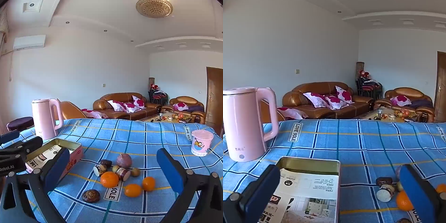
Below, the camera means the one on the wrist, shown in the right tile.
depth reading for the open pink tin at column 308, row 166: 0.34 meters
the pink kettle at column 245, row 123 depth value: 0.36 meters
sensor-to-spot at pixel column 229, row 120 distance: 0.34 meters
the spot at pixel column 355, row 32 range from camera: 4.29 meters
